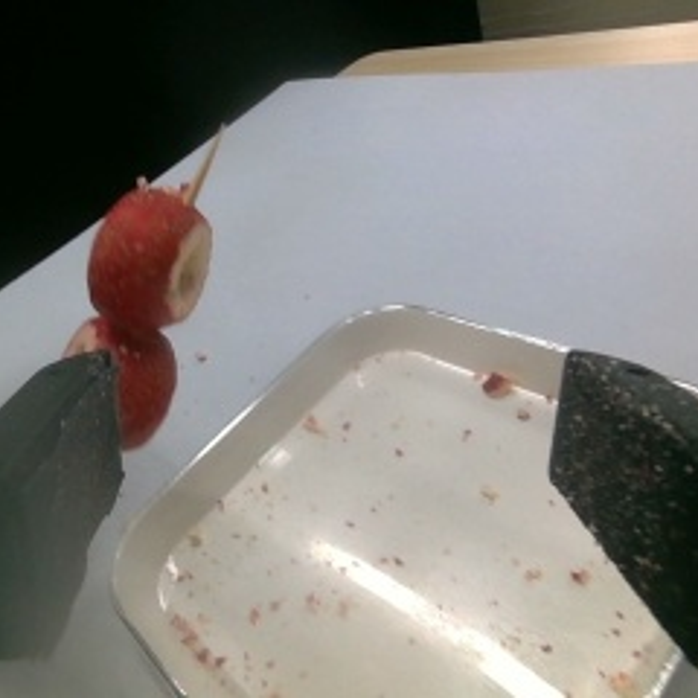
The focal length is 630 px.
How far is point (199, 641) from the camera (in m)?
0.19
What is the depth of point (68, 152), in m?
0.94
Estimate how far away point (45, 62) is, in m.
0.89
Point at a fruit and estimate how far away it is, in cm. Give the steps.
Position in the image: (141, 347)
Opposite edges: (97, 317), (162, 420)
Size in pixels = √((162 − 97)² + (420 − 317)²) = 122 px
Physical size ≈ 2.6 cm
Distance from the camera = focal length × physical size / size in pixels = 630 × 2.6 / 122 = 13.4 cm
